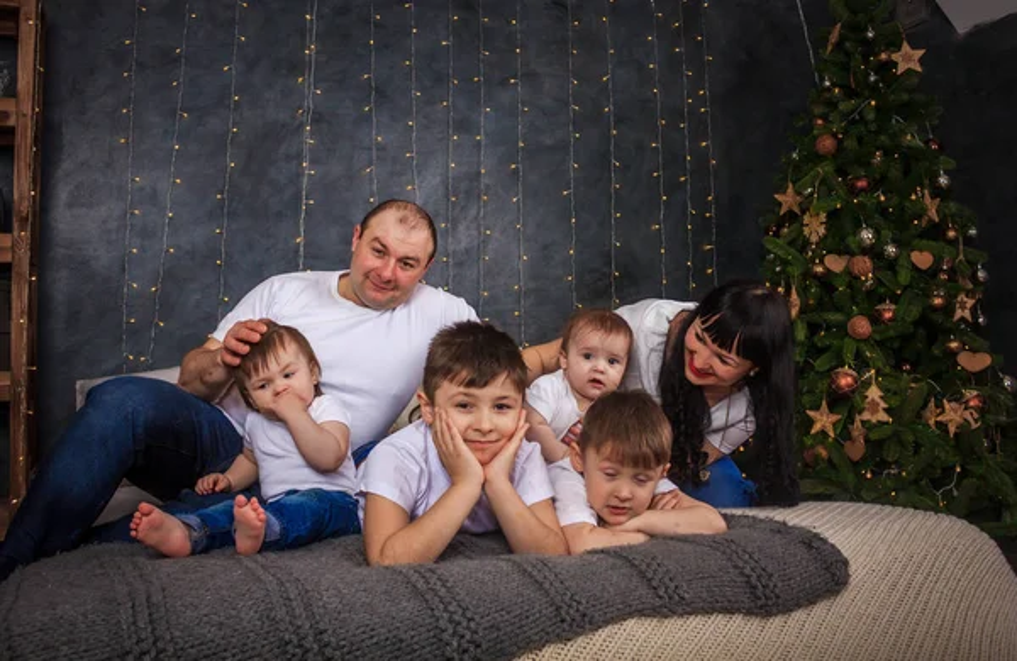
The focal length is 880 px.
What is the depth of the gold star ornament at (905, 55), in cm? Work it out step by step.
Endpoints: (903, 40), (903, 73)
Real size: about 13.1 cm
Size in the image = 73 - 40 = 33 px
Depth = focal length * real size / size in the image = 880 * 13.1 / 33 = 349.3 cm
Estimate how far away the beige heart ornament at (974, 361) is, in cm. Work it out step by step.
Endpoints: (956, 359), (991, 363)
Real size: about 13.0 cm
Size in the image = sqrt((991 - 956)^2 + (363 - 359)^2) = 35 px
Depth = focal length * real size / size in the image = 880 * 13.0 / 35 = 326.9 cm
